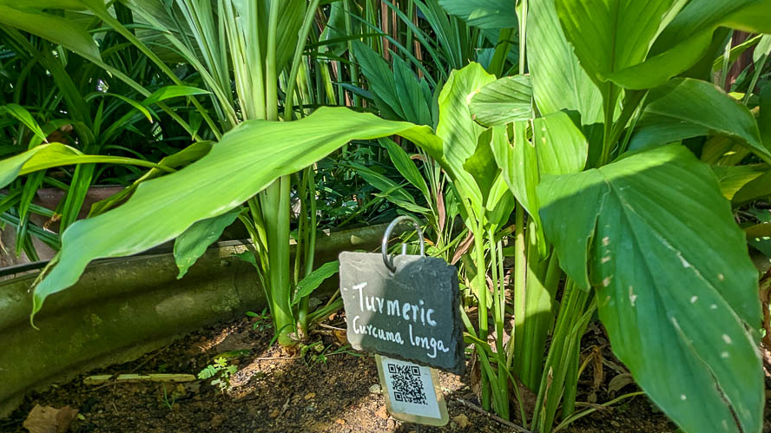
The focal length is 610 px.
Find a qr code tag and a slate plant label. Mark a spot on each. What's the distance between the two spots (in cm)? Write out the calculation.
Qr code tag: at (411, 391), depth ≈ 46.2 cm
Slate plant label: at (403, 308), depth ≈ 42.4 cm
Gap in the image plane ≈ 6.7 cm
Depth gap = 46.2 − 42.4 = 3.8 cm
Distance = √(gap in the image plane² + depth gap²) = √(6.7² + 3.8²) = 7.7 cm
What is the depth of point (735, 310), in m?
0.320
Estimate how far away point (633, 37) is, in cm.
40.1
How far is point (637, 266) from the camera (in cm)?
34.7
